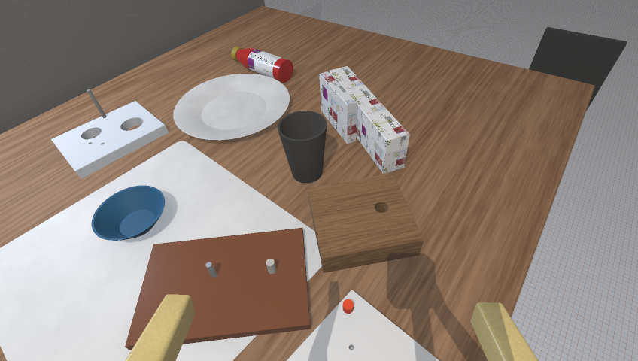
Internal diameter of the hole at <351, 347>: 0.5cm
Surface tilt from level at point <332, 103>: 90 degrees
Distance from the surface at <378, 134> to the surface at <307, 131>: 9.9cm
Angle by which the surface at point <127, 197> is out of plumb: 38 degrees
